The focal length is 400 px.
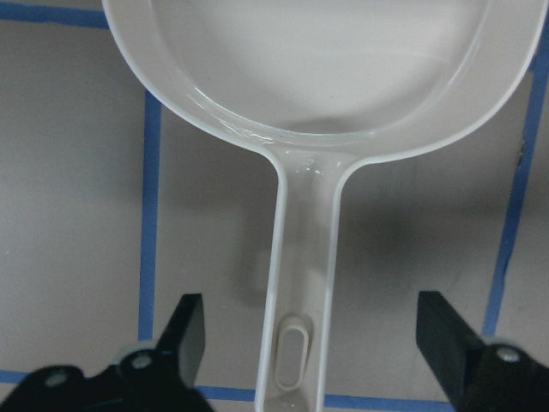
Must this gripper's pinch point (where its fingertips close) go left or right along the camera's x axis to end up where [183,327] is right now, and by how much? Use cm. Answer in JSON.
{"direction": "left", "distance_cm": 4.1}

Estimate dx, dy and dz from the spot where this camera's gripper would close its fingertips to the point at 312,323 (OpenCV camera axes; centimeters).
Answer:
(0.4, 2.1, 4.3)

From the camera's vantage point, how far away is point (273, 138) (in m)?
0.225

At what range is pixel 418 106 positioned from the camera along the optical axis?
0.800ft

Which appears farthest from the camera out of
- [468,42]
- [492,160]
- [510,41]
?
[492,160]

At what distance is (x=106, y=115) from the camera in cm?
24.4

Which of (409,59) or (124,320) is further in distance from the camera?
(124,320)

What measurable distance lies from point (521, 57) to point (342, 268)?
15.5 cm

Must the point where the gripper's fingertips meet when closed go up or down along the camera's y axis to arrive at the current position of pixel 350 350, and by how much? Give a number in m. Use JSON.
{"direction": "down", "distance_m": 0.062}

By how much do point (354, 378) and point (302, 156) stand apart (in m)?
0.169

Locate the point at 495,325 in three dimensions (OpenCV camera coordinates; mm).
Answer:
(148, 84, 278)

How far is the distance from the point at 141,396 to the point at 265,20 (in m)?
0.211

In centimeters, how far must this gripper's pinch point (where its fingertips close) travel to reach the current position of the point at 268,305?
4.4

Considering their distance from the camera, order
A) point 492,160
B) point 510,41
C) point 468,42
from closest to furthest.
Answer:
1. point 510,41
2. point 468,42
3. point 492,160

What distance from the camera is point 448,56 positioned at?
238 mm

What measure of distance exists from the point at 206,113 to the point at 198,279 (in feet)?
0.353

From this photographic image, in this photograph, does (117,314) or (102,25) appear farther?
(117,314)

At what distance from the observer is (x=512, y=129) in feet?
0.836

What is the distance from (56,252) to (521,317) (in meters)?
0.316

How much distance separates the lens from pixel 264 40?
23.5 centimetres

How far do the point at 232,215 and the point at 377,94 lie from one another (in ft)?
0.383

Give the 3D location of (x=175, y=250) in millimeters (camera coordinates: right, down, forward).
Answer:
(-69, 29, 259)

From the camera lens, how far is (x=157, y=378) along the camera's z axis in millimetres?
93

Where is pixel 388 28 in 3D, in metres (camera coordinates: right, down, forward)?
(0.063, -0.104, 0.237)

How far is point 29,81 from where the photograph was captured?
23.8 centimetres

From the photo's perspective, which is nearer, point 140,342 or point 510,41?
point 510,41

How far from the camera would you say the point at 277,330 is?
0.199m
